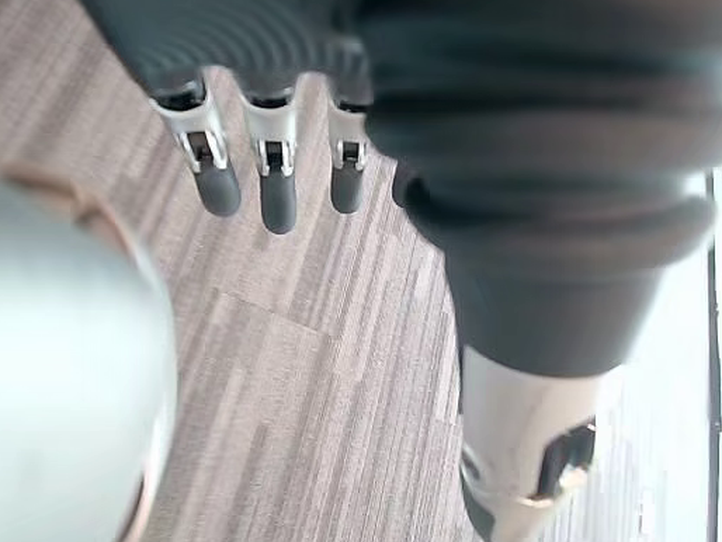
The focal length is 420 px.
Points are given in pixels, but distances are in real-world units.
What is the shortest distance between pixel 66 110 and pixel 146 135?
9.3cm

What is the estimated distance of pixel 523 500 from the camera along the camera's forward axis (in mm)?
106

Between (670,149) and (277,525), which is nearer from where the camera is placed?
(670,149)

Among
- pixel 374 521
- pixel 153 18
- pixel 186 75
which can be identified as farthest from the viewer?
pixel 374 521

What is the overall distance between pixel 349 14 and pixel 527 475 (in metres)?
0.101

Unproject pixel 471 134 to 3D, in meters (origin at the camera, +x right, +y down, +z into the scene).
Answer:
(0.015, -0.018, 0.059)

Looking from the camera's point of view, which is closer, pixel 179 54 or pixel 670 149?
pixel 670 149

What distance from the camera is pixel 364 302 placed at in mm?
828

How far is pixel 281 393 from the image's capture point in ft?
2.270

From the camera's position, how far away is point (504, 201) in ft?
0.207

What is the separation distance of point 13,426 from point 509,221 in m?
0.158

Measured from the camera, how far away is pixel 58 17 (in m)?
0.545

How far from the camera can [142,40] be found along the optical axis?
83mm

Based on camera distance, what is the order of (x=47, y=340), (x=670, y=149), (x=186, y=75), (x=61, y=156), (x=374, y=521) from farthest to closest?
(x=374, y=521), (x=61, y=156), (x=47, y=340), (x=186, y=75), (x=670, y=149)

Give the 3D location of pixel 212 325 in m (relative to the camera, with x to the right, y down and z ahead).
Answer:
(-0.223, 0.081, 0.625)

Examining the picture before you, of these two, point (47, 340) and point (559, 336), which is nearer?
point (559, 336)

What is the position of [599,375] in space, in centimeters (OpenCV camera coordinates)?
(4.2, 1.8, 7.4)

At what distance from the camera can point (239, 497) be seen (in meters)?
0.628

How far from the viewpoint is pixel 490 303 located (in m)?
0.072

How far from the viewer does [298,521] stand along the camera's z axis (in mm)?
685

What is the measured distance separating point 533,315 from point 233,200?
0.148 m

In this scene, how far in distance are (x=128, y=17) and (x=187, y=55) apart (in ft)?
0.037

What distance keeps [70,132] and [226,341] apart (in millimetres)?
337
